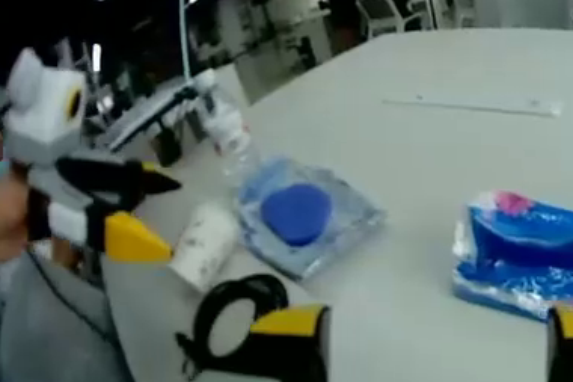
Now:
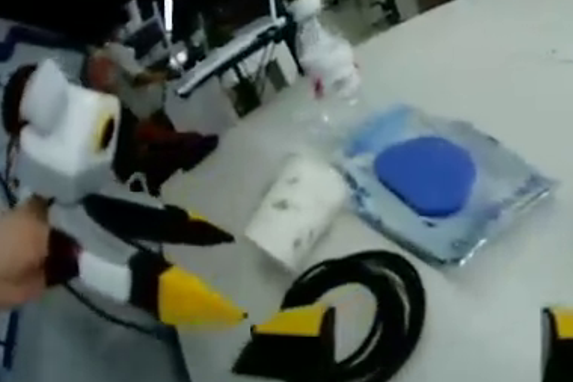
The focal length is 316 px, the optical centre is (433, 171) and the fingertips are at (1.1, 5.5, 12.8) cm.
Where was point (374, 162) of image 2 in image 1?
[261, 207]
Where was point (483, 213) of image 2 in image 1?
[325, 240]
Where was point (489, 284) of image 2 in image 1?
[332, 292]
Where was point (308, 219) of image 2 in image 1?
[210, 252]
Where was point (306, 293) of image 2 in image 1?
[211, 309]
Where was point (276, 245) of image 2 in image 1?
[189, 272]
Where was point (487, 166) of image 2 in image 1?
[339, 204]
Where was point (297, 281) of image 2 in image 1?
[204, 300]
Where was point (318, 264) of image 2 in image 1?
[218, 286]
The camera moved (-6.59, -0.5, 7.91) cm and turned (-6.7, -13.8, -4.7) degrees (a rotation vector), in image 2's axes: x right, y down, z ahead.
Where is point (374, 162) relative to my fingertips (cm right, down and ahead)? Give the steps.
In image 1: (261, 207)
Lens distortion: too large to triangulate
Depth by eye ≈ 30.5 cm
Right of the camera = (x - centre x) * depth / focal length = (374 - 433) * 30.5 / 316 = -5.7 cm
Down from the camera = (y - centre y) * depth / focal length = (162 - 171) * 30.5 / 316 = -0.9 cm
From the fingertips = (right, down, depth) - fingertips = (-5.7, -0.9, 30.5) - (1.1, 5.5, 12.8) = (-6.8, -6.4, 17.7) cm
Between the fingers? no
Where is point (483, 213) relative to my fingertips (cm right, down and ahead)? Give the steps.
In image 1: (325, 240)
Lens distortion: too large to triangulate
Depth by eye ≈ 21.7 cm
Right of the camera = (x - centre x) * depth / focal length = (483 - 433) * 21.7 / 316 = 3.4 cm
Down from the camera = (y - centre y) * depth / focal length = (213 - 171) * 21.7 / 316 = 2.9 cm
From the fingertips = (right, down, depth) - fingertips = (3.4, 2.9, 21.7) - (1.1, 5.5, 12.8) = (2.3, -2.6, 8.9) cm
Between the fingers? no
